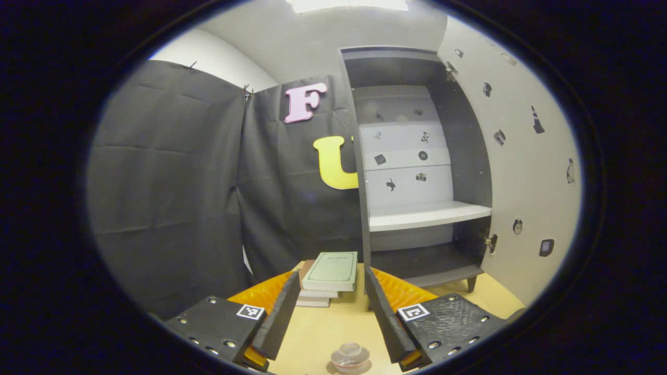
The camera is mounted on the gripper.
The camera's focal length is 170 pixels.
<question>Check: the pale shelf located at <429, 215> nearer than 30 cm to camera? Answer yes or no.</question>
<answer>no</answer>
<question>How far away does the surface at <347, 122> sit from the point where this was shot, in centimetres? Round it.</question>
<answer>~89 cm</answer>
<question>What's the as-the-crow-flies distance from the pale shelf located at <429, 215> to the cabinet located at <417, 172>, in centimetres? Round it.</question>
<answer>~29 cm</answer>
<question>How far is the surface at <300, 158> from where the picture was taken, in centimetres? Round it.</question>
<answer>~93 cm</answer>
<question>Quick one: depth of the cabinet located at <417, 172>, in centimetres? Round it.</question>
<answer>~63 cm</answer>
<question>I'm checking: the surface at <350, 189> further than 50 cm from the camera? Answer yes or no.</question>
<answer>yes</answer>
